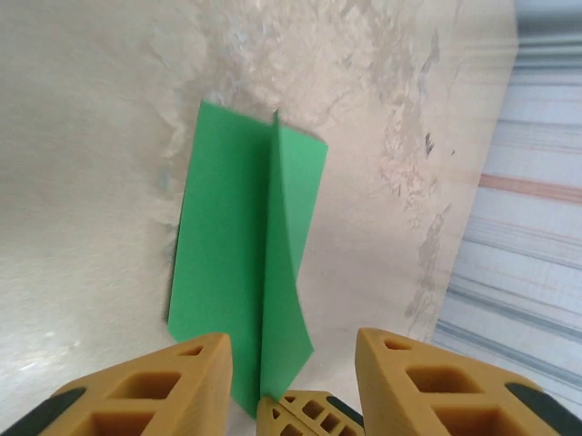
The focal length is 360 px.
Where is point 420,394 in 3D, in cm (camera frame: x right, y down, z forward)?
(2.3, 3.1, 6.0)

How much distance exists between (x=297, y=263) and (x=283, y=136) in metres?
0.09

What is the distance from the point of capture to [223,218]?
0.17 metres

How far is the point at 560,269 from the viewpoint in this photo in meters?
0.59

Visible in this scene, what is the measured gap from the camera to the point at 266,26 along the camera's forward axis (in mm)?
162

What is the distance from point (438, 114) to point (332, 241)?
21.5cm

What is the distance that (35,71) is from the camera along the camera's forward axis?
0.10m

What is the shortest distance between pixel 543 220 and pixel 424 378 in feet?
2.22

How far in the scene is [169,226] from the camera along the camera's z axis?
149 mm

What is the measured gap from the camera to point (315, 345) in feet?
0.93

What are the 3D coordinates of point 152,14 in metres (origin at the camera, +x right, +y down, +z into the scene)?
(-0.047, -0.070, 0.121)

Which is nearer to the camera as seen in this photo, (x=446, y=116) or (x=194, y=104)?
(x=194, y=104)

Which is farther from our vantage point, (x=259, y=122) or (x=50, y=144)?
(x=259, y=122)

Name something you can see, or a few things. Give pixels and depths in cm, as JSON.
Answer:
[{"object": "paper", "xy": [238, 282], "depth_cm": 18.9}, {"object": "striped side wall", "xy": [536, 209], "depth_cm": 61.2}]

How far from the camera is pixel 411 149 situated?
340 millimetres

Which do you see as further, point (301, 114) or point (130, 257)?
point (301, 114)

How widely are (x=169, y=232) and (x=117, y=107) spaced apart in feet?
0.18

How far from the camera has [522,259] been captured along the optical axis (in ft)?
2.02
